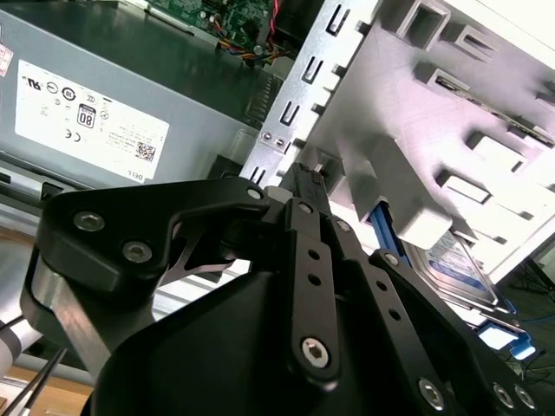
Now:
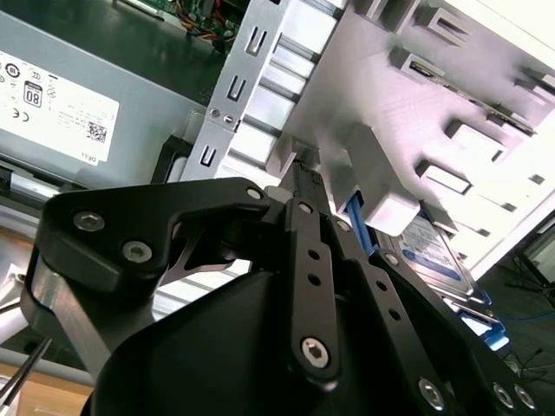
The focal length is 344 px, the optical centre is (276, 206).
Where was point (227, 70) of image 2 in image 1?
[282, 96]
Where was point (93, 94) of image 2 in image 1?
[144, 116]
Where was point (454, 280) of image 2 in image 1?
[480, 290]
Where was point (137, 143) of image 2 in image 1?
[184, 162]
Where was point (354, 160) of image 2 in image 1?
[378, 171]
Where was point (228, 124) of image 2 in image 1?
[278, 146]
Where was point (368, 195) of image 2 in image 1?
[396, 208]
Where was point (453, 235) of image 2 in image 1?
[473, 244]
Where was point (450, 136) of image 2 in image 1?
[471, 147]
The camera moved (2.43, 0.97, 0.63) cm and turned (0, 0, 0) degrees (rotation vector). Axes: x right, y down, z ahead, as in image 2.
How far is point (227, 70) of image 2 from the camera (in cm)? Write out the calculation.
In image 1: (282, 96)
Lens distortion: small
With the camera's turn undone = (282, 96) rotated by (0, 0, 0) degrees = (282, 96)
Disparity in x = 282 - 227 = 55 px
Pixels from centre = 282 - 276 = 6 px
Depth = (focal length * move right - pixels from centre * move ahead) / disparity = (344 * 2.43 - 6 * 0.63) / 55 = (835.92 - 3.78) / 55 = 832.14 / 55 = 15.1 cm
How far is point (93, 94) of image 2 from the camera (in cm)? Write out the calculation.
In image 1: (144, 116)
Lens distortion: small
With the camera's turn undone = (144, 116) rotated by (0, 0, 0) degrees = (144, 116)
Disparity in x = 144 - 93 = 51 px
Pixels from centre = 144 - 276 = -132 px
Depth = (focal length * move right - pixels from centre * move ahead) / disparity = (344 * 2.43 - (-132) * 0.63) / 51 = (835.92 - (-83.16)) / 51 = 919.08 / 51 = 18.0 cm
